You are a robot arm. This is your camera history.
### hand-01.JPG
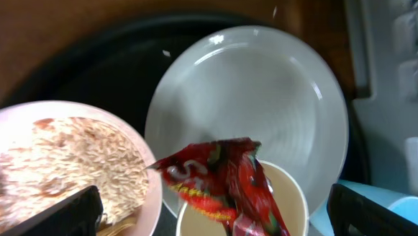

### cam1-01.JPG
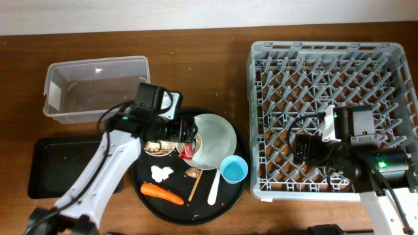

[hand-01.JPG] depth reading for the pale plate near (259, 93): 0.22 m
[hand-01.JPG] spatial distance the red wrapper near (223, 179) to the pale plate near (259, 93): 0.14 m
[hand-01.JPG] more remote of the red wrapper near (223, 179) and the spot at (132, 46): the spot at (132, 46)
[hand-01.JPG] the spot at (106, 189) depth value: 0.16 m
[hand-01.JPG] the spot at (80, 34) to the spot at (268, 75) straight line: 0.16 m
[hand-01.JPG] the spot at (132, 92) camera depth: 0.19 m
